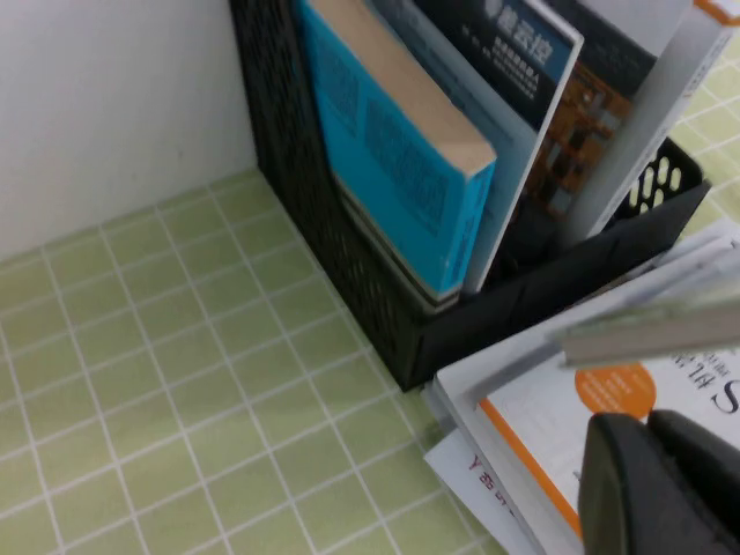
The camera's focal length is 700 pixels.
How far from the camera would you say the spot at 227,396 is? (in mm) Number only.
531
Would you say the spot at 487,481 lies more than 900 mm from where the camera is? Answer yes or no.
No
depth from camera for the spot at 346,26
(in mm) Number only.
378
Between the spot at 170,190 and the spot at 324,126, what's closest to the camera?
spot at 324,126
